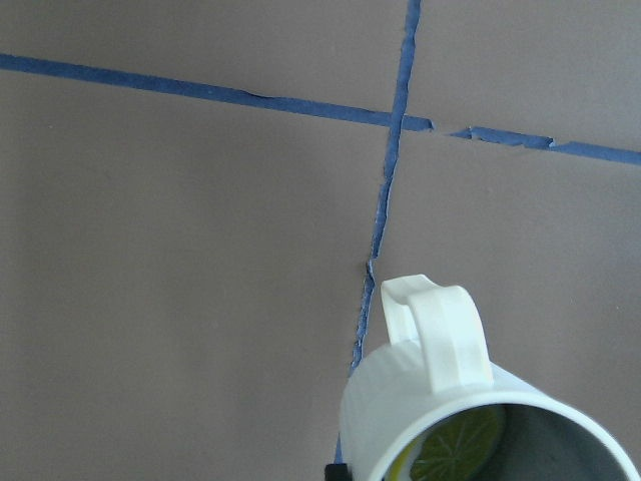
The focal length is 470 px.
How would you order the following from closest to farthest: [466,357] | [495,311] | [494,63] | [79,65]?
[466,357]
[79,65]
[494,63]
[495,311]

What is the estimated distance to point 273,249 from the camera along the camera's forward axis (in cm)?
34.8

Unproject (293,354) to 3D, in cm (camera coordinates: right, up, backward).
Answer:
(-2.1, -8.7, -36.4)

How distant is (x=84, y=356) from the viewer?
345 millimetres

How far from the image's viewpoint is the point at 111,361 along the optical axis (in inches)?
13.72

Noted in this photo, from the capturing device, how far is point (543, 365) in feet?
1.285

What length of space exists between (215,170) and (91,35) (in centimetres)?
11.8

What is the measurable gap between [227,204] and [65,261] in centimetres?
12.2

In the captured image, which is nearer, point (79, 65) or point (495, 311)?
point (79, 65)

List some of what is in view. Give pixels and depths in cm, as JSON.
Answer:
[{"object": "cup", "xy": [440, 412], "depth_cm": 13.5}, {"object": "lemon", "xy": [456, 446], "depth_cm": 16.7}]

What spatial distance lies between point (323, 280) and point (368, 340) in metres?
0.062

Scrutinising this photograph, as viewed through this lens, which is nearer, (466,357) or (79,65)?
(466,357)

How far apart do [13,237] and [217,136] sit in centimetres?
15.9

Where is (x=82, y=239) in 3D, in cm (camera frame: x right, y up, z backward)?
(-16.9, 0.2, -33.1)

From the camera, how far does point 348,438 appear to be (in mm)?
160

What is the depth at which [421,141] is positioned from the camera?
13.63 inches

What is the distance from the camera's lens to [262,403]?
1.209 ft

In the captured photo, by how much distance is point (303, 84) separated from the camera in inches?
12.97
